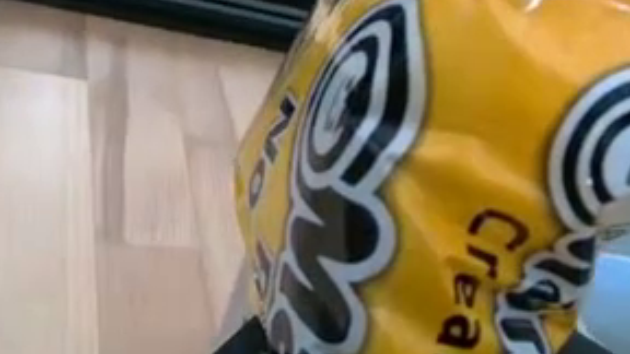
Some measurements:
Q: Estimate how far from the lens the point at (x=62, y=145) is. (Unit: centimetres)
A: 33.3 centimetres
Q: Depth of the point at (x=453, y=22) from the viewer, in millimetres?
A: 72 millimetres
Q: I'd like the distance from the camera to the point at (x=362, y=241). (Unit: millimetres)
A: 75 millimetres
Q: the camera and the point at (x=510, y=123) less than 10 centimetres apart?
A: yes
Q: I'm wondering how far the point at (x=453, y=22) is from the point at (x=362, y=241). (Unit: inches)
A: 0.9 inches
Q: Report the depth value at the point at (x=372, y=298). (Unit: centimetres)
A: 7.5 centimetres
